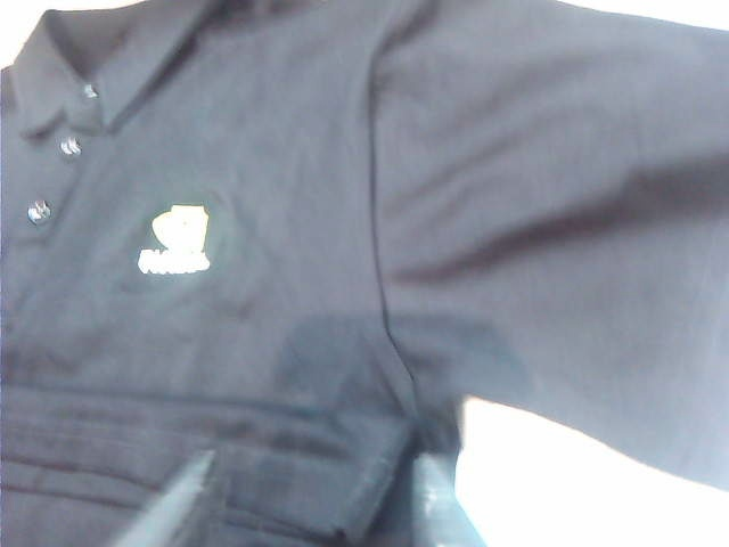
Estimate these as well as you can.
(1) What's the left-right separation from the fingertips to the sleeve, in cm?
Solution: right 7.5
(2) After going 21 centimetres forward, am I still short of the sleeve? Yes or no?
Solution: No.
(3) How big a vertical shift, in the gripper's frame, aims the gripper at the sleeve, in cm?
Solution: up 1.4
